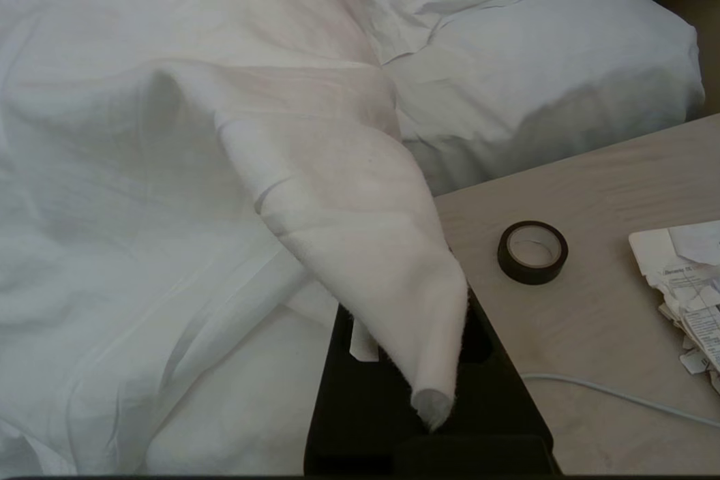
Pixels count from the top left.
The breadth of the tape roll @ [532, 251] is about 2 in.
